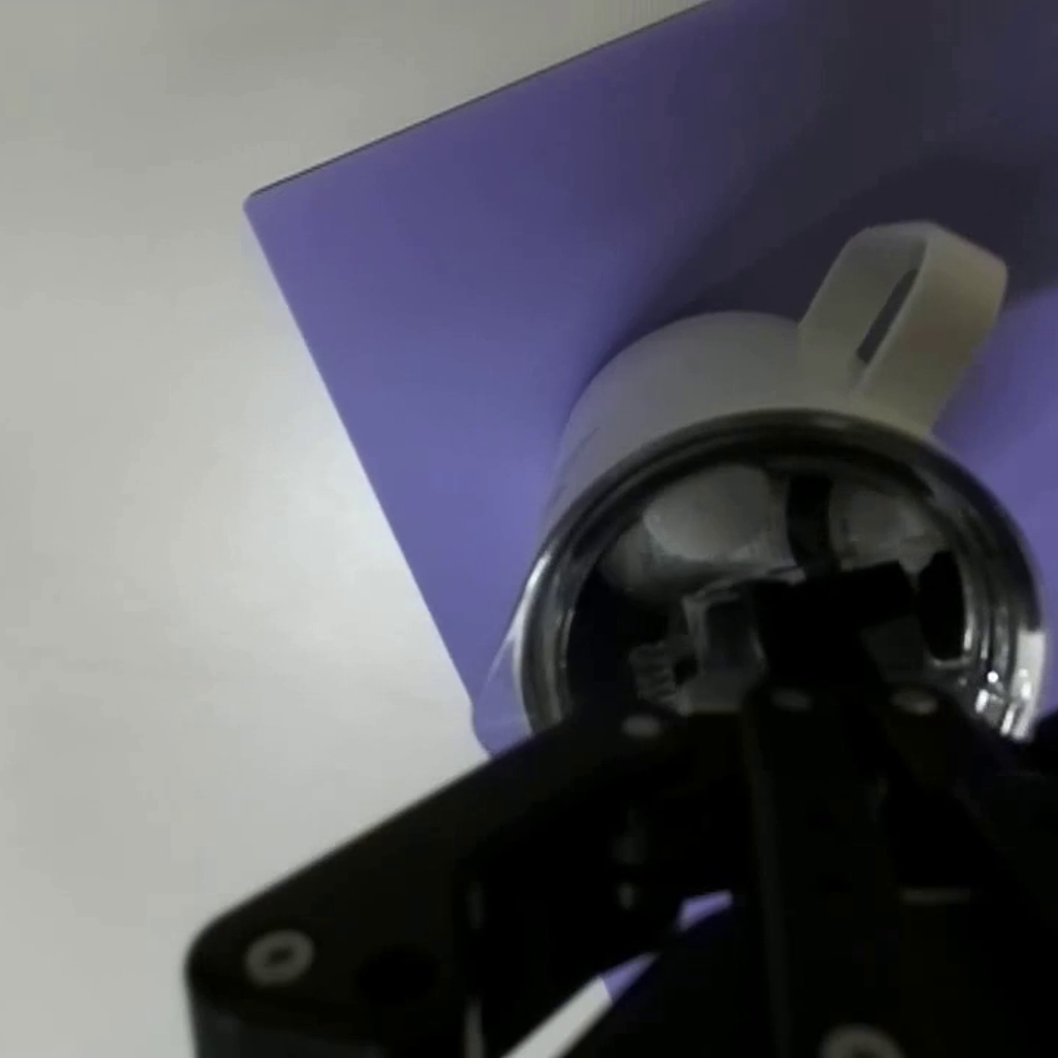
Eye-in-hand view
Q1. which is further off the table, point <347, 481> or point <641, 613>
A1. Point <641, 613>

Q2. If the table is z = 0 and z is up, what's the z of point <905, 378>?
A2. 77mm

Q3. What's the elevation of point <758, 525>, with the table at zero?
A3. 90mm

